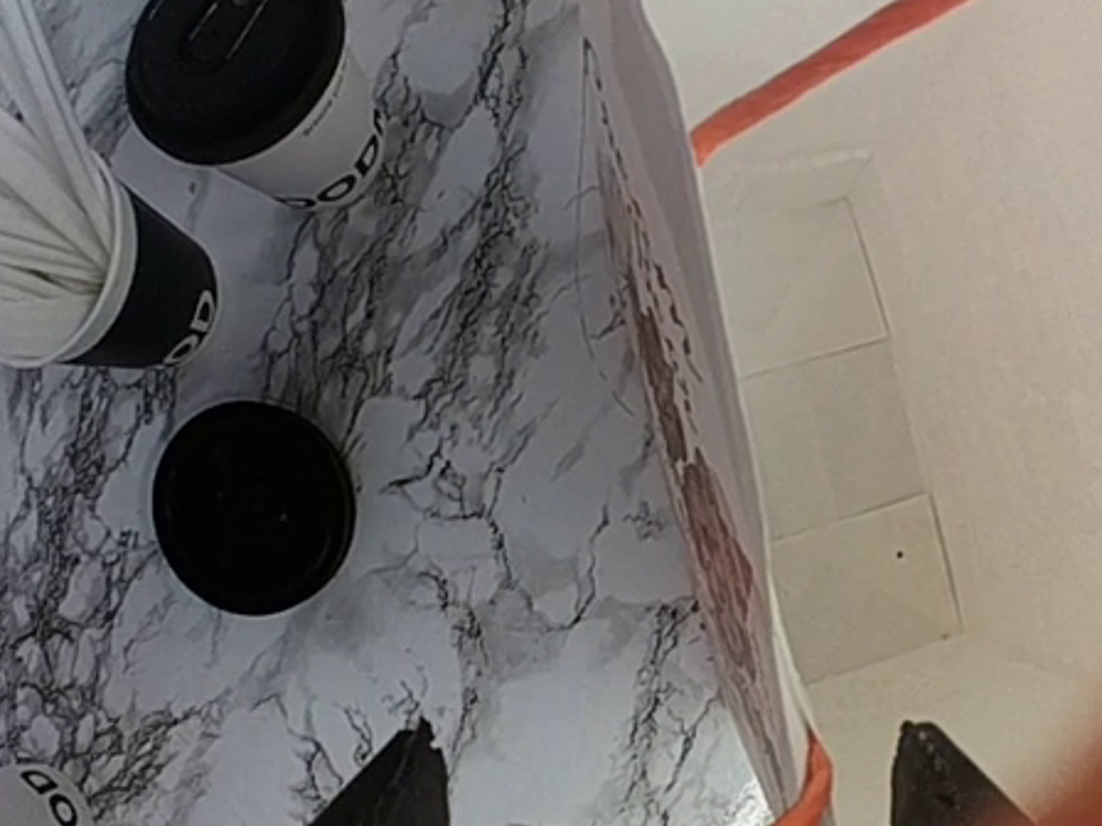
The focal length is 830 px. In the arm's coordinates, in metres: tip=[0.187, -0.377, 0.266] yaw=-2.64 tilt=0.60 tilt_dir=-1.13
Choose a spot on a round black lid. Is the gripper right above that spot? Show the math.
Round black lid: pixel (254, 495)
Where the gripper would land: (643, 569)
Error right in the picture: about -0.168 m
Error up in the picture: about 0.029 m
Picture right, in the arm's axes = (cos(yaw), sin(yaw)) = (cos(-2.64), sin(-2.64)) = (-0.877, -0.481)
Picture up, in the arm's axes = (-sin(yaw), cos(yaw)) = (0.481, -0.877)
Move = error right * picture right + error up * picture up = -0.168 * (-0.877, -0.481) + 0.029 * (0.481, -0.877) = (0.161, 0.055) m
Target = tip + move = (0.187, -0.377) + (0.161, 0.055) = (0.348, -0.322) m
Distance to move = sqrt(0.161^2 + 0.055^2) = 0.170 m
Lined up (within 0.02 m)? 0.170 >= 0.02, so no
